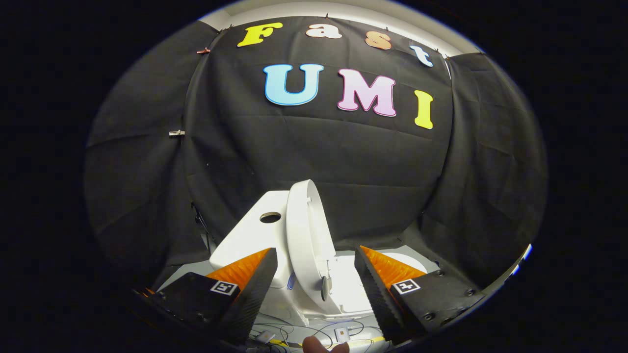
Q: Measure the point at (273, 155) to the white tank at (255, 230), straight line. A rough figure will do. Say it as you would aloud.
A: fifty-eight centimetres
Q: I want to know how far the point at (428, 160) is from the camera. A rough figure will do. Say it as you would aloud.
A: ninety-two centimetres
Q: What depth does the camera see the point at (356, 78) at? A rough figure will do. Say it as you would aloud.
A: sixty-eight centimetres
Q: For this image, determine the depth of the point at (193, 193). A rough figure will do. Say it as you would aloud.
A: seventy-nine centimetres
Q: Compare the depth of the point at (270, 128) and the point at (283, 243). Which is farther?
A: the point at (270, 128)
